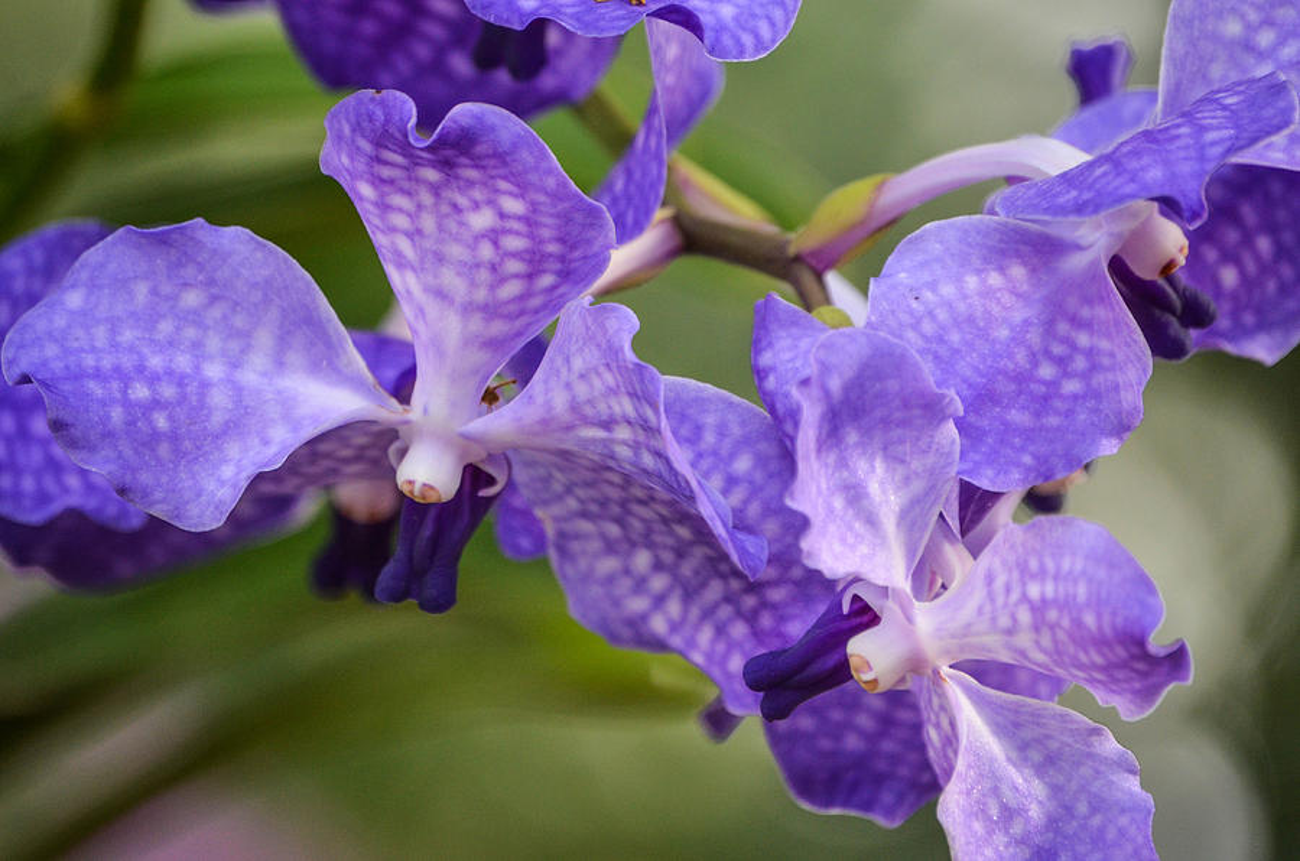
To grasp the curled petal located at (465, 236), the gripper must open about 3.3 cm.
The estimated width of the orchid center located at (432, 461) is 1.1 cm.
The real-world width of the spotted petal located at (676, 546) is close to 3.2 cm.
